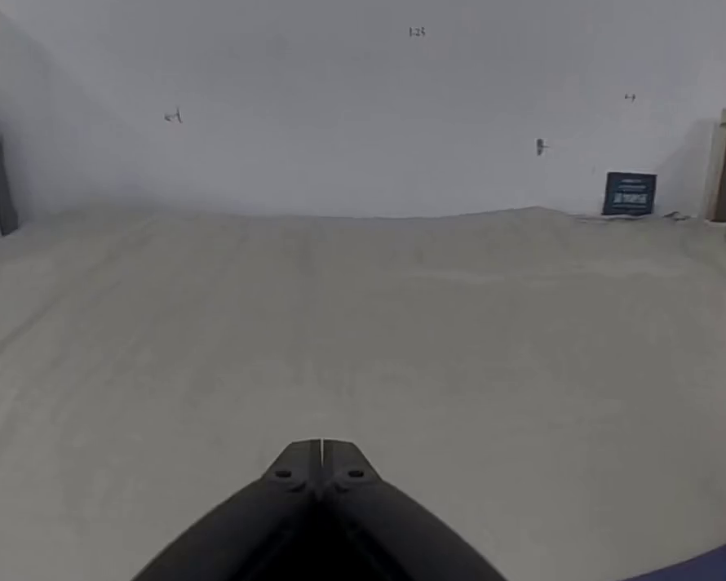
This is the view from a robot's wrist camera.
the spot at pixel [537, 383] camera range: 0.554 m.
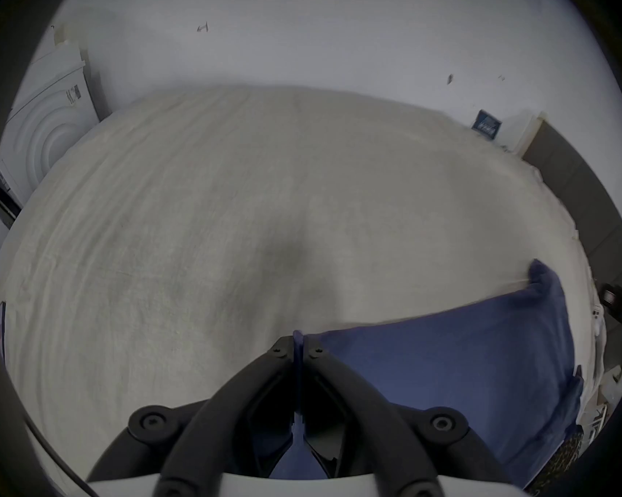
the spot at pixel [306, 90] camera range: 0.524 m.
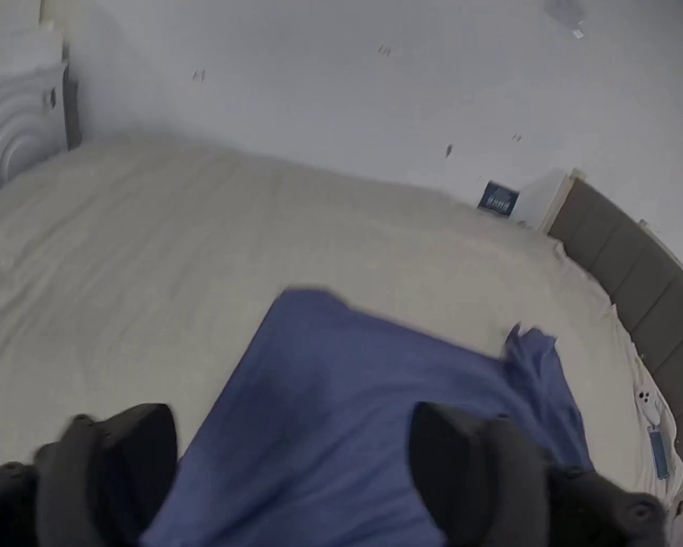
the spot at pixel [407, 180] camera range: 1.141 m.
